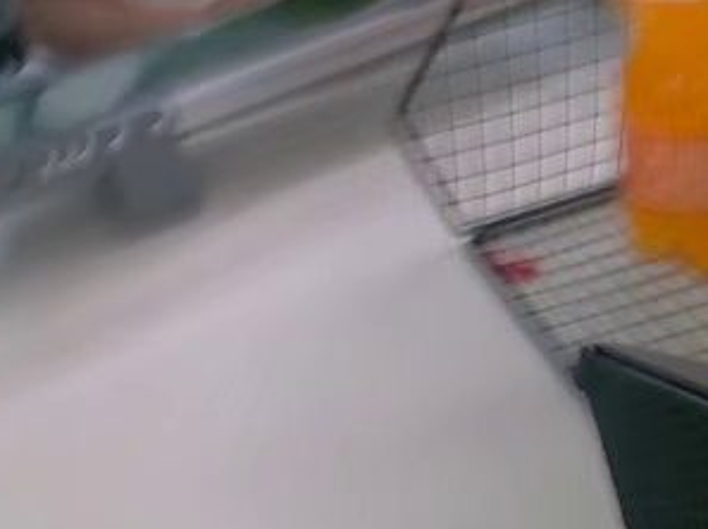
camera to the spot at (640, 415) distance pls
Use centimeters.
Maybe 9.3 centimeters.
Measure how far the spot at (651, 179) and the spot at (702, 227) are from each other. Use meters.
Approximately 0.025 meters.
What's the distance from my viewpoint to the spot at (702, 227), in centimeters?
It's 37.4 centimeters away.
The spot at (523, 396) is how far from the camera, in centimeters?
Somewhere near 35.3 centimeters.
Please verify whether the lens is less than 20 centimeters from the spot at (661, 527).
Yes
